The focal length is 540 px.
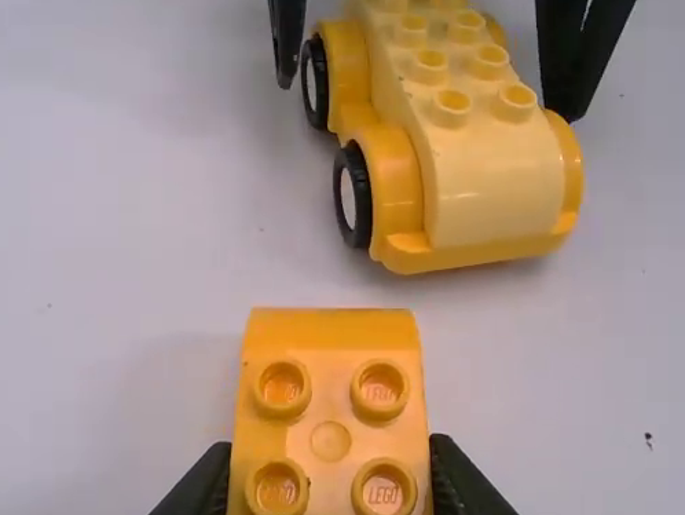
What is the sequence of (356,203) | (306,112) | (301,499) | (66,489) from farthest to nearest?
(306,112) > (356,203) > (66,489) > (301,499)

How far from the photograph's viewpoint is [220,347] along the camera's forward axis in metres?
0.13

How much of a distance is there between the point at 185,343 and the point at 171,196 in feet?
0.16

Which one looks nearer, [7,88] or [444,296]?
[444,296]

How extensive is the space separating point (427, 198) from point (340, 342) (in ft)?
0.15

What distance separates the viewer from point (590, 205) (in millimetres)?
170

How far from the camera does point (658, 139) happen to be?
0.630 feet

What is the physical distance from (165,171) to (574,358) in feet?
0.41

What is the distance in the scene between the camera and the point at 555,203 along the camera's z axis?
129mm

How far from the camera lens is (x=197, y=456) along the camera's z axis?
0.11 metres

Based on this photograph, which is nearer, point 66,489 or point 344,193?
point 66,489

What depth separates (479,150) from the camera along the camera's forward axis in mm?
123

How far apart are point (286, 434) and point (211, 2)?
0.19 meters

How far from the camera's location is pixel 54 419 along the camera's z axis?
4.52 inches

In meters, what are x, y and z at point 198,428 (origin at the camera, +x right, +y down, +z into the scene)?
(-0.032, 0.038, 0.117)

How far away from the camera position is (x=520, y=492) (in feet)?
0.38

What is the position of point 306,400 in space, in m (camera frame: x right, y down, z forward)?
(-0.006, 0.024, 0.088)

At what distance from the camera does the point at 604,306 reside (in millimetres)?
148

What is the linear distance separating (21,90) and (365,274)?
0.13 meters

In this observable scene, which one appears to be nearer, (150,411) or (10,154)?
(150,411)

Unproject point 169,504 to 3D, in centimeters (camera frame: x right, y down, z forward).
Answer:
(-2.2, 3.2, 6.7)

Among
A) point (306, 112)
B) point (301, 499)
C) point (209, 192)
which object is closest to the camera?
point (301, 499)

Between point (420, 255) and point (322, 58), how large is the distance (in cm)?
7.0
